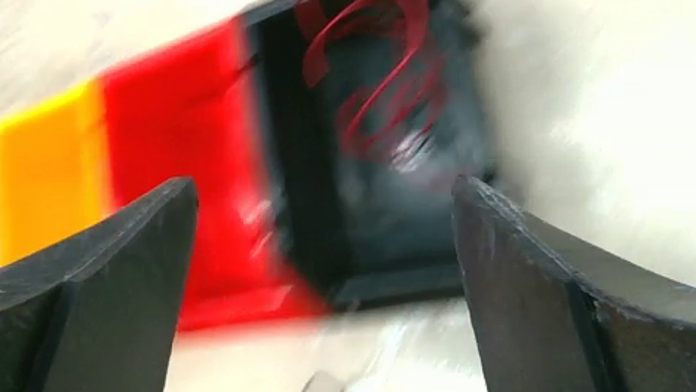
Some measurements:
The yellow bin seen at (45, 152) is on the left or the right of the end effector?
left
How far must the end effector move forward until its tips are level with the yellow bin? Report lengths in inches.
7.6 in
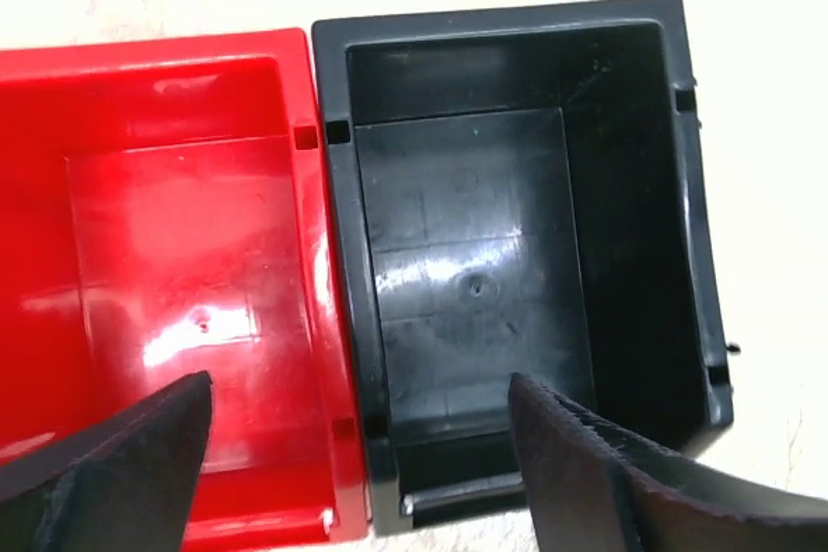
The black bin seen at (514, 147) is on the left or the right of the end effector?
right
How far must the end effector move forward until its tips are level with the black bin? Report lengths in inches.
5.2 in
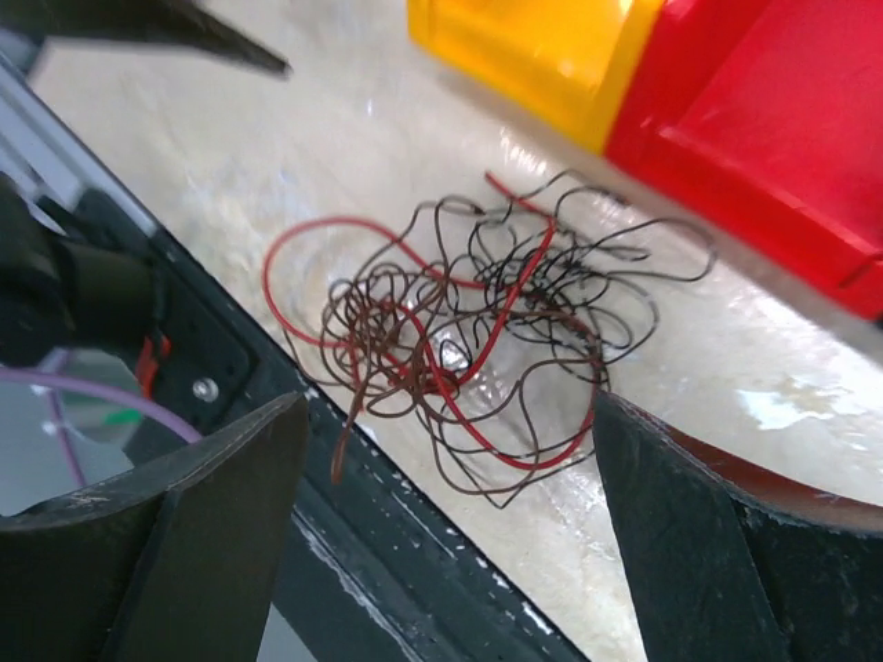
The yellow bin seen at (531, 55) is on the left or the right of the end effector?
right
How far must the end effector move forward until its tips are level with the yellow bin? Report lengths in inches.
6.3 in
